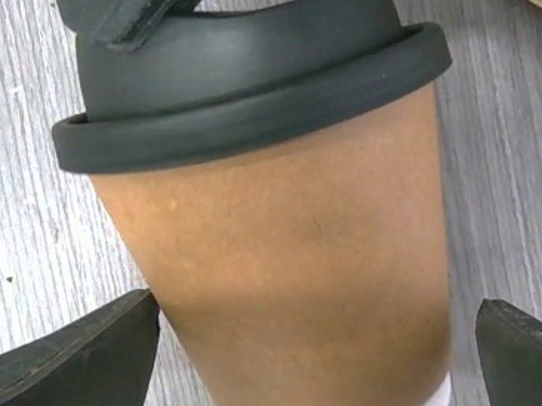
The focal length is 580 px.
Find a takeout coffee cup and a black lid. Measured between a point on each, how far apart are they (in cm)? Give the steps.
Takeout coffee cup: pixel (255, 148), depth: about 9.9 cm
Black lid: pixel (222, 85), depth: about 9.8 cm
Offset across the image: about 1.2 cm
Depth offset = 9.9 - 9.8 = 0.1 cm
Total distance = sqrt(offset across the image^2 + depth offset^2) = sqrt(1.2^2 + 0.1^2) = 1.2 cm
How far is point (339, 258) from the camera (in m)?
0.114
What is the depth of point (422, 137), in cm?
11.7
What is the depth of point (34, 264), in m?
0.183
